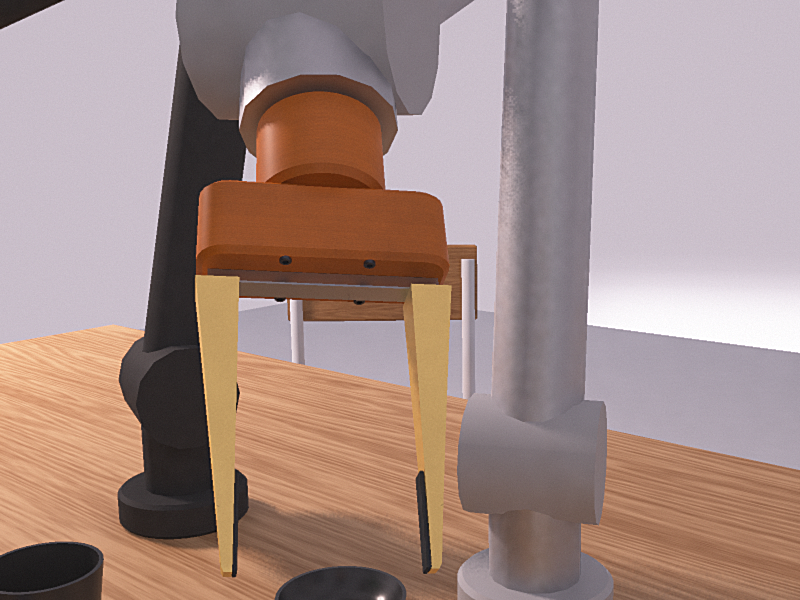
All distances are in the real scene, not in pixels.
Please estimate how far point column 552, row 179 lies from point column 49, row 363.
1.24 m
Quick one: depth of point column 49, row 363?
1.69 m
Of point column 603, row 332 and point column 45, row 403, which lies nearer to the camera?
point column 45, row 403
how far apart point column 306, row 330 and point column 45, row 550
4.84 m
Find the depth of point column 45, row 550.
0.68 m
